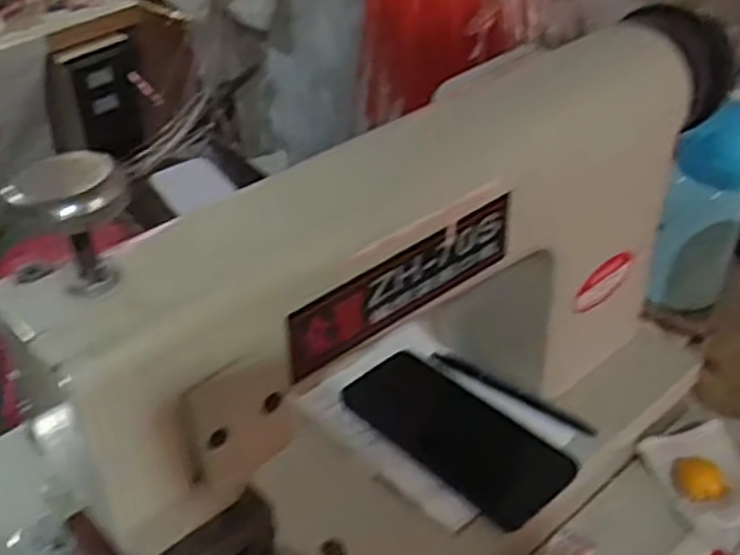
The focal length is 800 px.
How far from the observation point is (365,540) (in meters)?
0.527

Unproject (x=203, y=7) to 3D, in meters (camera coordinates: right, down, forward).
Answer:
(-0.347, -0.552, 1.639)

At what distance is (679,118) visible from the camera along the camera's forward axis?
1.962 feet

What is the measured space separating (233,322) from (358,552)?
0.754ft

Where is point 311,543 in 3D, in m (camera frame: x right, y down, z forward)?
(-0.040, 0.178, 0.524)

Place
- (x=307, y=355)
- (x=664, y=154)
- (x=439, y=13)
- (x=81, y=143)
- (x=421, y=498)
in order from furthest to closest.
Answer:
(x=81, y=143)
(x=439, y=13)
(x=664, y=154)
(x=421, y=498)
(x=307, y=355)

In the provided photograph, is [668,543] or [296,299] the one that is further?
[668,543]

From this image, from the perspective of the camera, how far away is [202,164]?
1.815 metres

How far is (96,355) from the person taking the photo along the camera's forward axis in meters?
0.316

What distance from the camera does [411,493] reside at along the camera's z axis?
553mm

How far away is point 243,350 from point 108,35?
4.925 feet

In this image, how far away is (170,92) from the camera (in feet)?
6.195

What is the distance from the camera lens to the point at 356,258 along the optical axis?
401mm

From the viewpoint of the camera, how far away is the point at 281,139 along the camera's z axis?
179.8 centimetres

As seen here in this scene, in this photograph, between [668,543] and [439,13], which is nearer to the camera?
[668,543]

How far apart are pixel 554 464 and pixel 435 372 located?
0.119 m

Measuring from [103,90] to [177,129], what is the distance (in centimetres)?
18.3

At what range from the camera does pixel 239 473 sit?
0.383m

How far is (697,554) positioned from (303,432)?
284 millimetres

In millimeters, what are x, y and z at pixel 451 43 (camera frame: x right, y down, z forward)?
(106, -320, 1145)

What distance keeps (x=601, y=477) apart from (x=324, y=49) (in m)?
1.139

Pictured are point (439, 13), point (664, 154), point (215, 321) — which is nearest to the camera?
point (215, 321)

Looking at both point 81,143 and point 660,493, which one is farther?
point 81,143
